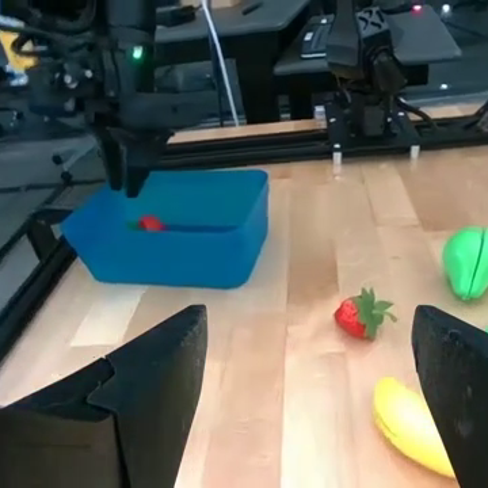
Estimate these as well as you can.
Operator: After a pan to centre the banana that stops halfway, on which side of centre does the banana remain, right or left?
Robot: Right.
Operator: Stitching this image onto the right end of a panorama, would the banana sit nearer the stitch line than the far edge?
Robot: No.
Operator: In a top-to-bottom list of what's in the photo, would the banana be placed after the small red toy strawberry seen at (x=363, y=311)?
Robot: Yes.
